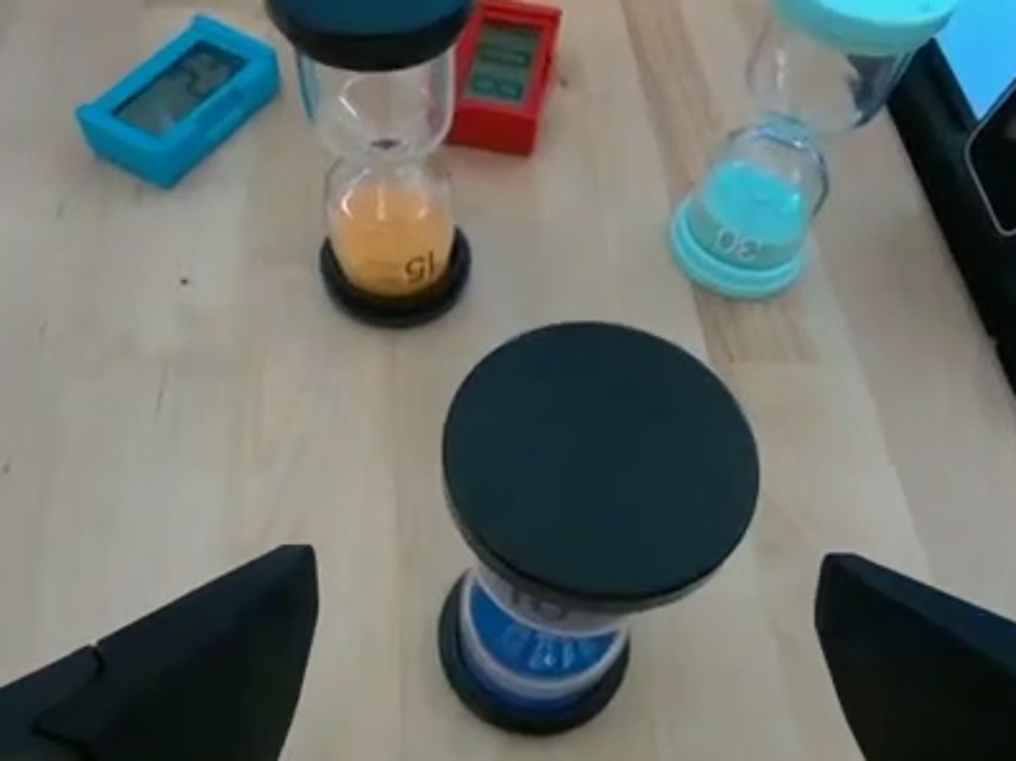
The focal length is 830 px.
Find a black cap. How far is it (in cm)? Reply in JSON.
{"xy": [373, 24], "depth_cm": 16.3}
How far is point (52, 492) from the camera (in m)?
0.22
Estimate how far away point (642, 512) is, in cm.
11.4
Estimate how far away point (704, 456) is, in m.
0.12
